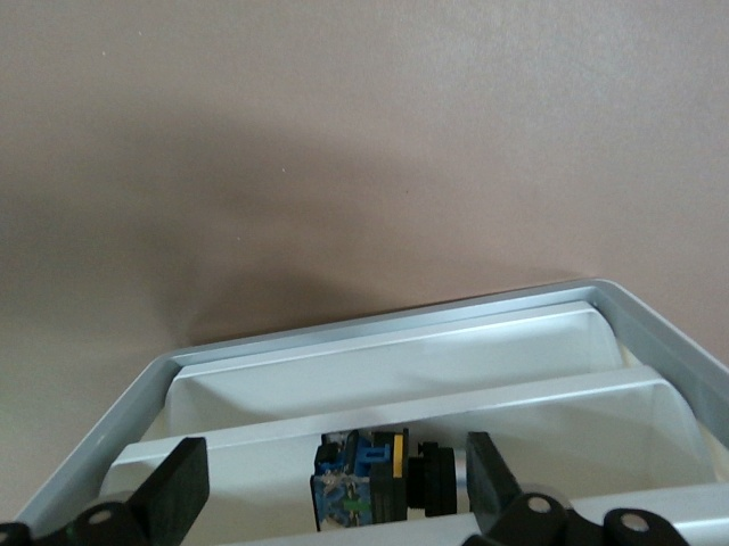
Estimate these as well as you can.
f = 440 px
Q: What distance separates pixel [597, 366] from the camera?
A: The camera is 23.0 cm from pixel [597, 366].
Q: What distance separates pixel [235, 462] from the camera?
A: The camera is 20.0 cm from pixel [235, 462].
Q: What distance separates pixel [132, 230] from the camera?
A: The camera is 25.9 cm from pixel [132, 230].
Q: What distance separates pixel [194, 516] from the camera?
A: The camera is 13.8 cm from pixel [194, 516].
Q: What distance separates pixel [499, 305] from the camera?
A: The camera is 25.1 cm from pixel [499, 305].
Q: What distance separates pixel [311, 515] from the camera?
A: The camera is 20.6 cm from pixel [311, 515].
